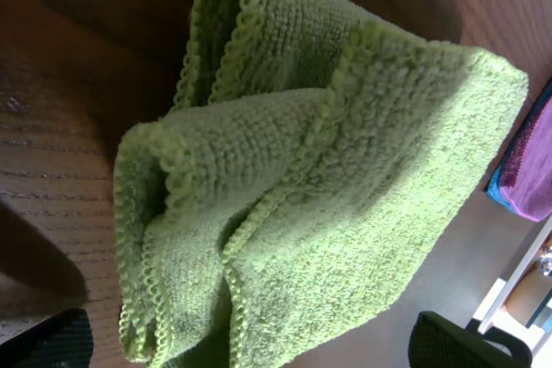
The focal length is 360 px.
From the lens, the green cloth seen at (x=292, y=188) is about three inches away.
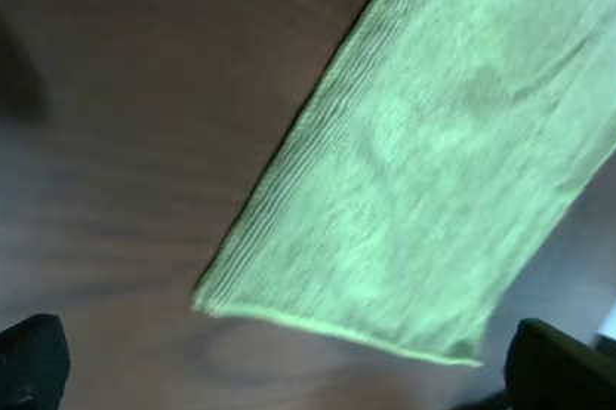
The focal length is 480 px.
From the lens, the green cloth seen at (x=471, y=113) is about ten inches away.
